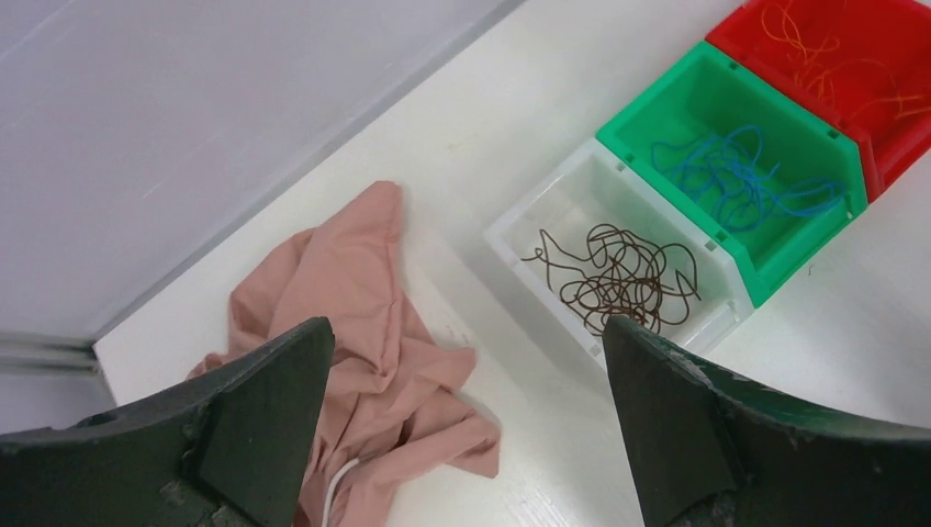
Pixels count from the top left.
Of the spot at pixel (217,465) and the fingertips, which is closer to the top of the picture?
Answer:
The fingertips
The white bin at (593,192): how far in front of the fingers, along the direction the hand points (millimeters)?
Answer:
246 mm
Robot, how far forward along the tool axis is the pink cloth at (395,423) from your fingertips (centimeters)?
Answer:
6.9 cm
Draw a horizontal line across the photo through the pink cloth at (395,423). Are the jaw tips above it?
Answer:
Yes
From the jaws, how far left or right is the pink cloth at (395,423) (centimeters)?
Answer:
Left: 6.2 cm
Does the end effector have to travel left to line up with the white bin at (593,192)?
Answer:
No
